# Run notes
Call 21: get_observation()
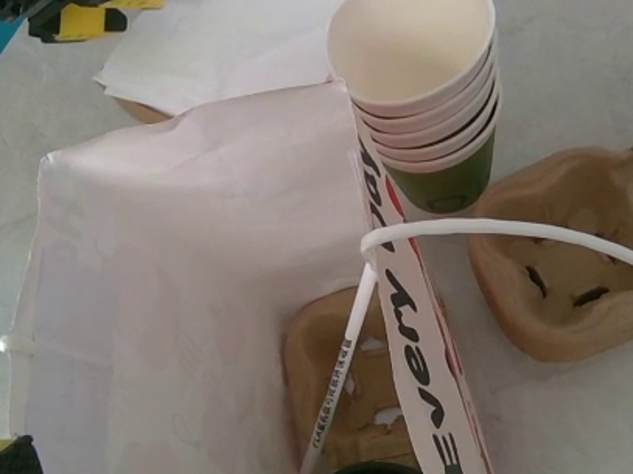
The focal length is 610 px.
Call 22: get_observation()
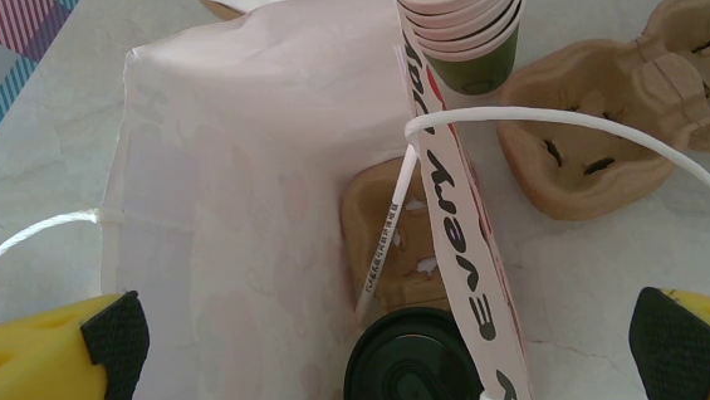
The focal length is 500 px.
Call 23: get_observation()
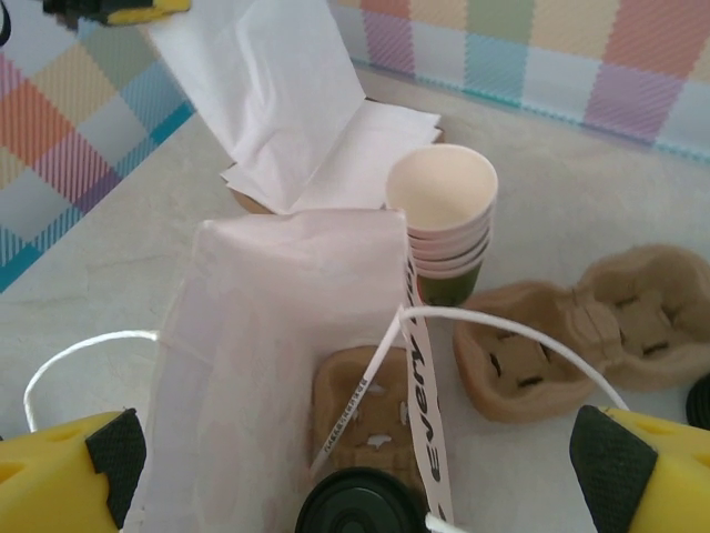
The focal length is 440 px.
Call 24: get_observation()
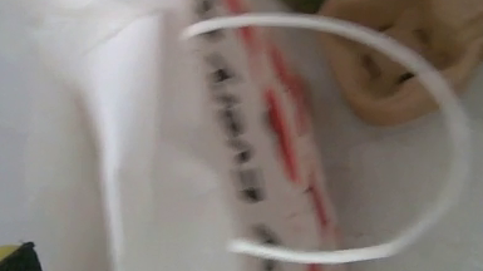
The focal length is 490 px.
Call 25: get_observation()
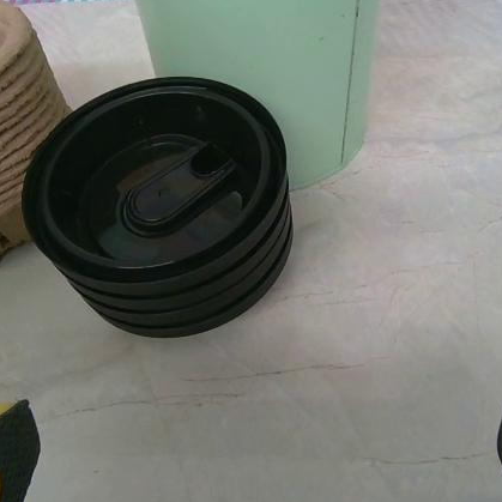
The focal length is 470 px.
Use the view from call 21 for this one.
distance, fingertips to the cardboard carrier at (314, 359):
30.7cm.
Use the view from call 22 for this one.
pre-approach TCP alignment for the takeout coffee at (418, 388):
Right 1.8cm, down 16.2cm.
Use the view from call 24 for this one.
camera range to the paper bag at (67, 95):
28.8cm.
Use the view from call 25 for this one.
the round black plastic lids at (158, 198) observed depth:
17.2cm.
